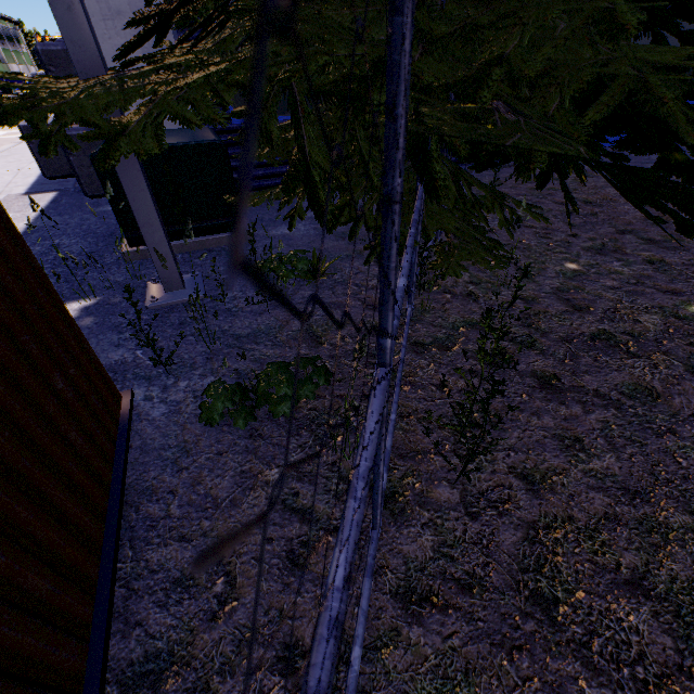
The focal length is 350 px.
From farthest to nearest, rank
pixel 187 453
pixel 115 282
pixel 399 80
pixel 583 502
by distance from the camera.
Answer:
pixel 115 282
pixel 187 453
pixel 583 502
pixel 399 80

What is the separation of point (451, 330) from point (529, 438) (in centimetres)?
116

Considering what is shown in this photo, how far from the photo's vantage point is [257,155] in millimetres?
2447

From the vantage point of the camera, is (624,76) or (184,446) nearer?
(624,76)

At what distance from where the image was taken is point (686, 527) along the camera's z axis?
5.56 feet

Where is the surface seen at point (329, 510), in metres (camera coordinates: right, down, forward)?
(-0.09, 0.85, 1.81)

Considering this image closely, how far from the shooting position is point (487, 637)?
139 centimetres

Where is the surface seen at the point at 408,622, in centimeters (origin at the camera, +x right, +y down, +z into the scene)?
(25, 114, 143)

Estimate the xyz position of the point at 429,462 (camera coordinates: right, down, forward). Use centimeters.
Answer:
(48, 67, 201)

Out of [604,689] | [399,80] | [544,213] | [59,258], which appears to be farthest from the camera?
[544,213]

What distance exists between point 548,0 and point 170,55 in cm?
251

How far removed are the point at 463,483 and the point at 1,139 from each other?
20.9m

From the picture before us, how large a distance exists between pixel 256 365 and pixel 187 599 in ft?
5.02

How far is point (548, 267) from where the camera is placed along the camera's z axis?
386cm

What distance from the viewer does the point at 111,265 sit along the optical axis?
13.0ft

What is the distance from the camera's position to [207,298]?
10.9 feet

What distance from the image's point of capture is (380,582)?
1.55 meters

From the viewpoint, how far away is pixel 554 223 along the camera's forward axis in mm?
4844

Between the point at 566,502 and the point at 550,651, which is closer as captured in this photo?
the point at 550,651

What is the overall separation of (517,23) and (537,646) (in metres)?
2.55

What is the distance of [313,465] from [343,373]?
2.61 feet

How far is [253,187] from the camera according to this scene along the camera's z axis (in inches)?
225

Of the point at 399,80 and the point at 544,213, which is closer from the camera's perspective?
the point at 399,80
